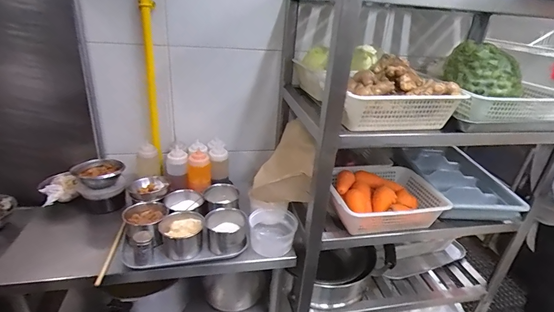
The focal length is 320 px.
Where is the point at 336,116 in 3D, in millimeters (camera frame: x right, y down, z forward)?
(143, -95, 758)

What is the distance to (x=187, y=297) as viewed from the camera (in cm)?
106.3

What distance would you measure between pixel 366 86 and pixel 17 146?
1110mm

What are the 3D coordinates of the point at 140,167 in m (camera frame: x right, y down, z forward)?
(-0.461, 0.039, 1.067)

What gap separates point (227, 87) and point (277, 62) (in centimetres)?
27.7

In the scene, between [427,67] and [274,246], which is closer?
[274,246]

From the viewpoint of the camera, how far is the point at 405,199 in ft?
3.22

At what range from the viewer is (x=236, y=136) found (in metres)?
1.31

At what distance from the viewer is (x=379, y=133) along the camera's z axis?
82.3 cm

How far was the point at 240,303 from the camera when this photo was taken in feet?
3.56

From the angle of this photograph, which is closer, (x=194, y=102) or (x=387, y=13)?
(x=387, y=13)

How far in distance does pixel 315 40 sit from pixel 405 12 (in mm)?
357

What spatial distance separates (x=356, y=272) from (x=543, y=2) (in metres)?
0.92

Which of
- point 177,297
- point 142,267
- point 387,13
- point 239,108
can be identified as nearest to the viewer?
point 142,267

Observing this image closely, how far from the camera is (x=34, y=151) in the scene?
3.529ft

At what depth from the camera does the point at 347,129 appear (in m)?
0.79

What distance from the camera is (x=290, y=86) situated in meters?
1.21

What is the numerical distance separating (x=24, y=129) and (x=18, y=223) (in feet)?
1.00

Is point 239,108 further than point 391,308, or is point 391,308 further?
point 239,108

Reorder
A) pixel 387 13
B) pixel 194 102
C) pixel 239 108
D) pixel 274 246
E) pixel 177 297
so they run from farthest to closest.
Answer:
1. pixel 239 108
2. pixel 194 102
3. pixel 387 13
4. pixel 177 297
5. pixel 274 246

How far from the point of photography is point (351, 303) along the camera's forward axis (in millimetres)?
1101

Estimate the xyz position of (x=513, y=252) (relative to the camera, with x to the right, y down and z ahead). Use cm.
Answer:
(83.1, 33.8, 111.3)

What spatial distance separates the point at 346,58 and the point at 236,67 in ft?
2.26
